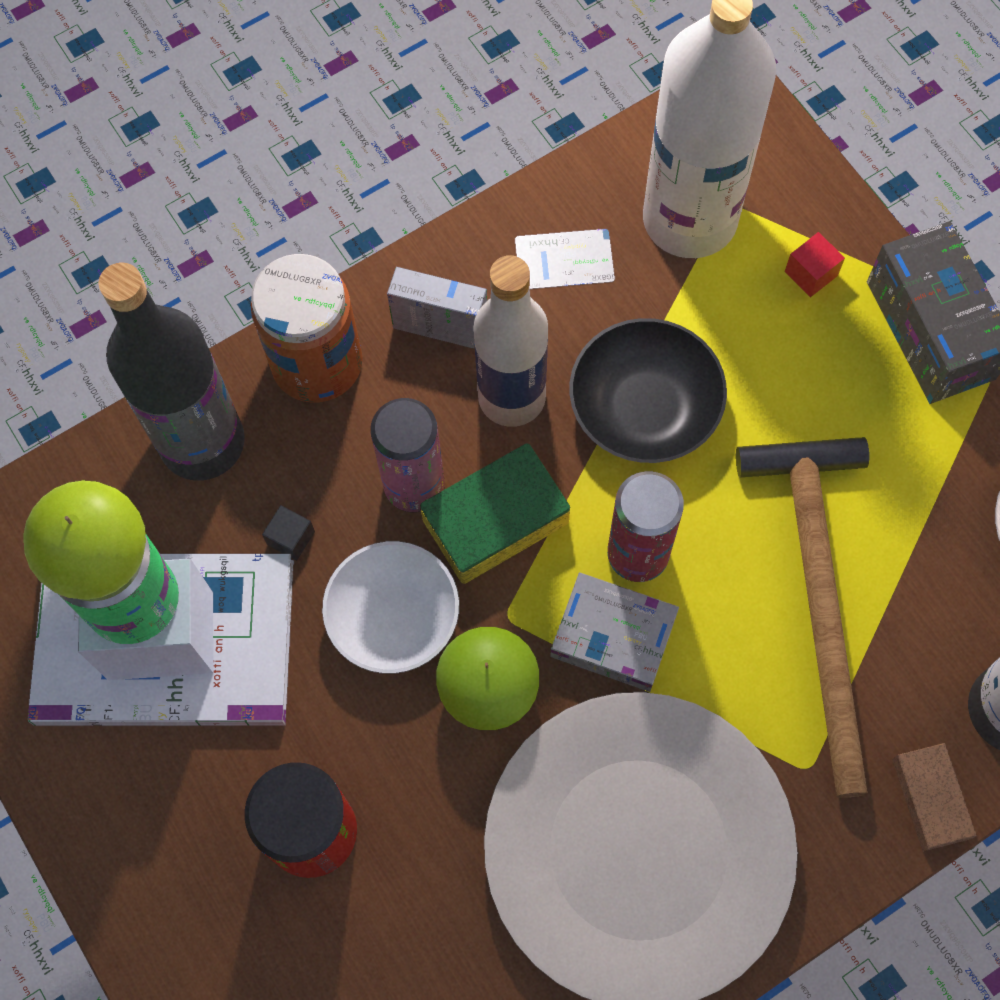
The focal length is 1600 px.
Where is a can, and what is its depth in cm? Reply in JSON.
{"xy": [644, 526], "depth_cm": 123.1}
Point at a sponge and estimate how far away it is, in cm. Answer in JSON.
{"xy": [495, 513], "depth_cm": 133.6}
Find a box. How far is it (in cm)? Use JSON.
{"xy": [434, 306], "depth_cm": 137.0}
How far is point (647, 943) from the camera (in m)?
1.252
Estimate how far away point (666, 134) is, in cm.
130.2
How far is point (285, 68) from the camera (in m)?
2.472
